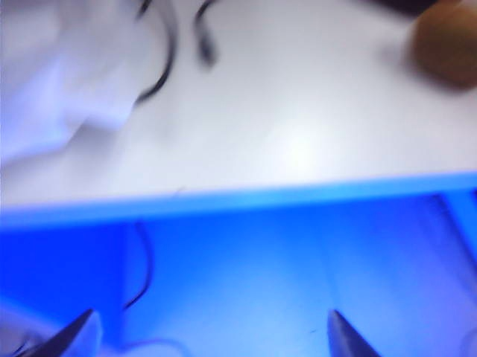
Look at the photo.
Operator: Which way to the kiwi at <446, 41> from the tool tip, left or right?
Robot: right
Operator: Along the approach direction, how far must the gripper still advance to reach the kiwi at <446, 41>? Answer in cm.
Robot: 19.9 cm
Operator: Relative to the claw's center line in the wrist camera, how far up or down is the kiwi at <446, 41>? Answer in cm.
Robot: up by 4.8 cm
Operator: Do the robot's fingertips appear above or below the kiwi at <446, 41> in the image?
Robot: below
